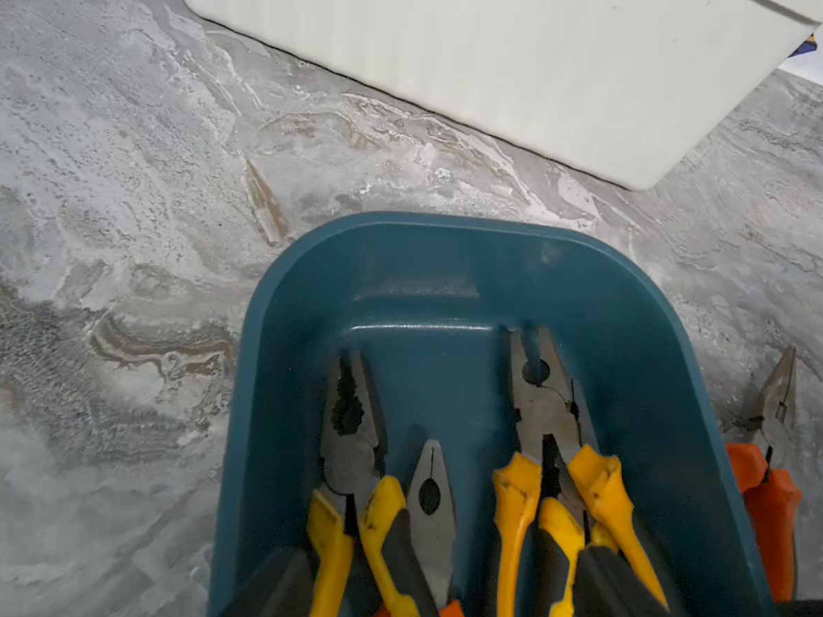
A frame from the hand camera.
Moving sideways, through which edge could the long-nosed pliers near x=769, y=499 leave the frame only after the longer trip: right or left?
left
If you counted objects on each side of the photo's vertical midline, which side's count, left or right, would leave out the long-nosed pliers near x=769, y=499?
left
